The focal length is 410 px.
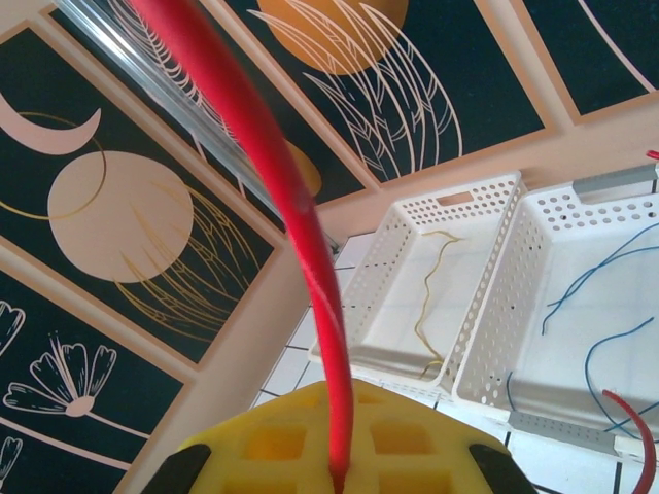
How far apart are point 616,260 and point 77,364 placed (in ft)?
2.671

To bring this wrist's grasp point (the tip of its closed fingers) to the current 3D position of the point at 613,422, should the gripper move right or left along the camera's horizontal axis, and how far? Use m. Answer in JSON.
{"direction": "right", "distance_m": 0.250}

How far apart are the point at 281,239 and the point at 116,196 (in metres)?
0.364

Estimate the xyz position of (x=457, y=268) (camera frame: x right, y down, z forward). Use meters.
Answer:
(0.202, 0.026, 0.639)

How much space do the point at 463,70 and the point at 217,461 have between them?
1.867ft

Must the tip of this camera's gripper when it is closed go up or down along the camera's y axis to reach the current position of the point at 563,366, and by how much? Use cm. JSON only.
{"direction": "down", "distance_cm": 8.8}

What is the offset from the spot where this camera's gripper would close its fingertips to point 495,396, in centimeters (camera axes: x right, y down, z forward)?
(18.0, 12.5, 34.9)

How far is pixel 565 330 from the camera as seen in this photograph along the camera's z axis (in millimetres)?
453

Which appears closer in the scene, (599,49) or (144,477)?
(599,49)

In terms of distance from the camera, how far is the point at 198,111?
2.765 ft

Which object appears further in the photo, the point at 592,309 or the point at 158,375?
the point at 158,375

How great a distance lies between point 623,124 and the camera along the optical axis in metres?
0.485

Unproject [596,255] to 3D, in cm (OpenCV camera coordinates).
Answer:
(32.2, 0.5, 48.5)

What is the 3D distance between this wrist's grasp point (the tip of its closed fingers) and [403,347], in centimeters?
53.9

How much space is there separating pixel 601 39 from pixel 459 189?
265mm

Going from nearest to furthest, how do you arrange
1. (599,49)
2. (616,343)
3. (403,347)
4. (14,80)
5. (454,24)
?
(616,343)
(599,49)
(454,24)
(403,347)
(14,80)

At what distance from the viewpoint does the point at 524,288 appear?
49.8cm

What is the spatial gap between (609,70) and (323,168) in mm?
492

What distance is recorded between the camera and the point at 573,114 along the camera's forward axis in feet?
1.655

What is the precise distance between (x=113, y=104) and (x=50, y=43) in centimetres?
13.3

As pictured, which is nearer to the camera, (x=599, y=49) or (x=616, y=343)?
(x=616, y=343)

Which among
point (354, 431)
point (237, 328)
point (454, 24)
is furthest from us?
point (237, 328)

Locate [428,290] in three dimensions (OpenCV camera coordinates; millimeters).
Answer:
(158, 63, 647)

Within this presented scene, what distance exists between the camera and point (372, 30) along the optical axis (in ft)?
1.769

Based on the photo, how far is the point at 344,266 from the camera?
35.43 inches

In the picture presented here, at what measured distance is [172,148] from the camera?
2.740ft

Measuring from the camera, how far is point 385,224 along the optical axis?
0.748 metres
